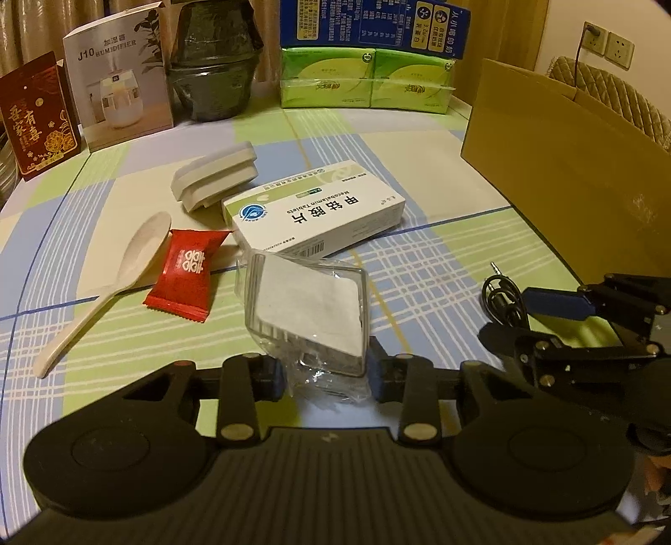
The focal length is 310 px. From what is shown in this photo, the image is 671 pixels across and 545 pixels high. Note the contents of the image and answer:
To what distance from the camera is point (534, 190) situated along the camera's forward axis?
24.5 centimetres

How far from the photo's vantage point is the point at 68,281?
0.607ft

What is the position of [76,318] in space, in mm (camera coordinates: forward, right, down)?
(161, -174, 36)

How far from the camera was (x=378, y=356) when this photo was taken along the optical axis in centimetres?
11.6

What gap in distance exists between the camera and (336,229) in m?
0.20

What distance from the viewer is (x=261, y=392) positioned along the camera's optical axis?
10.0cm

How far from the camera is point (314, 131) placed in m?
0.36

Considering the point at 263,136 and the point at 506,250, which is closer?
the point at 506,250

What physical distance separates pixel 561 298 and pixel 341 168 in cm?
19.5

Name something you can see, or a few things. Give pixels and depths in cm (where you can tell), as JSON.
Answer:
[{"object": "white spoon", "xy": [142, 250], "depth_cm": 19.2}, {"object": "white stacked block", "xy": [216, 174], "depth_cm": 20.3}, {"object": "clear plastic box", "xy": [308, 319]}, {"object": "humidifier box", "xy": [122, 80], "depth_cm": 27.8}, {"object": "red card", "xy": [38, 122]}, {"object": "red candy", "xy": [189, 273], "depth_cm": 17.8}]

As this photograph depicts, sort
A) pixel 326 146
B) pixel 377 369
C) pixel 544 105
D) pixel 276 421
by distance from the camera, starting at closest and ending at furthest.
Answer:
pixel 377 369 < pixel 276 421 < pixel 544 105 < pixel 326 146

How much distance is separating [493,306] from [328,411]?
124mm

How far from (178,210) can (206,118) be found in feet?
0.65

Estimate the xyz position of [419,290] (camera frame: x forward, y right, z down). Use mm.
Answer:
(203, 60, 16)

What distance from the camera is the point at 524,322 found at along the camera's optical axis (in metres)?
0.17

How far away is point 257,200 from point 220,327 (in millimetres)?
94

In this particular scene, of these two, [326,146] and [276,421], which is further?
[326,146]

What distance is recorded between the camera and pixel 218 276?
202mm
